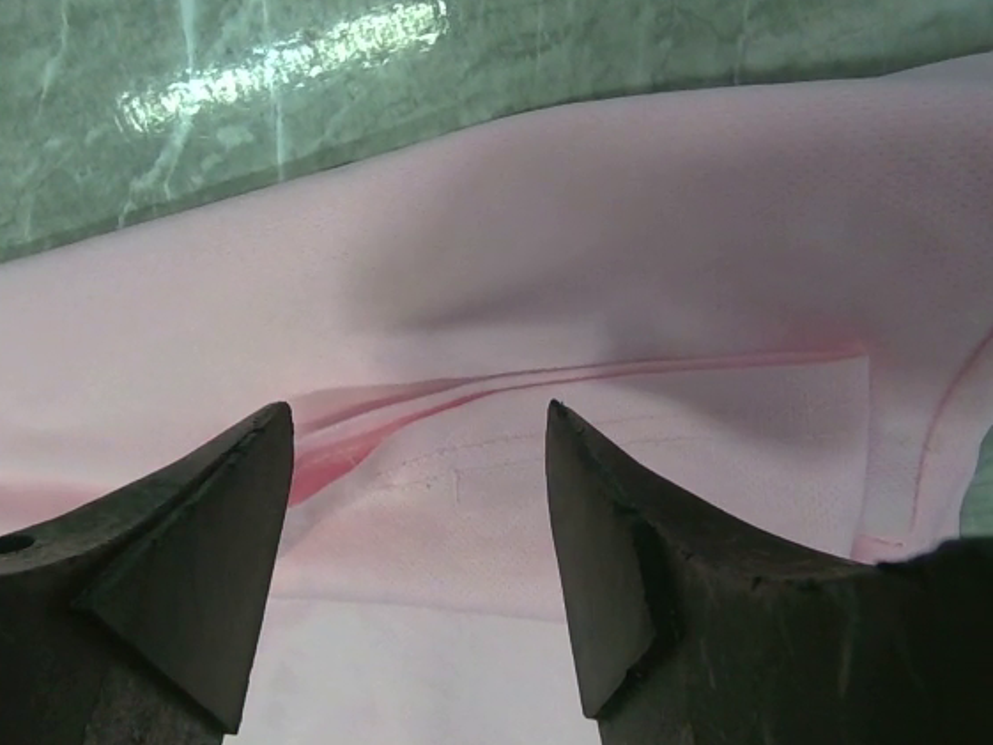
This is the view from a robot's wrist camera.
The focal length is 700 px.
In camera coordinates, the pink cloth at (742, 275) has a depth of 6in.
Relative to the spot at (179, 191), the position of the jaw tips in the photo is lower.
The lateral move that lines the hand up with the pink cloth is 3in right.
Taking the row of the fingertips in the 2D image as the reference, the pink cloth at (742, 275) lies above it.
